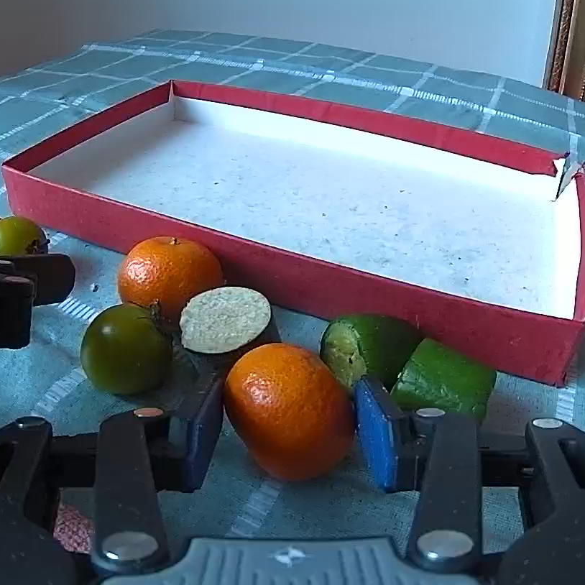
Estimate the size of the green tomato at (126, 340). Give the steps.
True size: about 3.3 cm
Endpoints: (126, 303), (126, 394)
Size in pixels = 394 - 303 = 91 px
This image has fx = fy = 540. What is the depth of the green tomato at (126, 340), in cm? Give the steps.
Depth = focal length * true size / size in pixels = 540 * 3.3 / 91 = 19.6 cm
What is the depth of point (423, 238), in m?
0.294
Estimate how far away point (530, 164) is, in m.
0.336
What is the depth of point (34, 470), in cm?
7.1
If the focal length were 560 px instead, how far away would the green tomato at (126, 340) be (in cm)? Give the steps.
Depth = focal length * true size / size in pixels = 560 * 3.3 / 91 = 20.3 cm
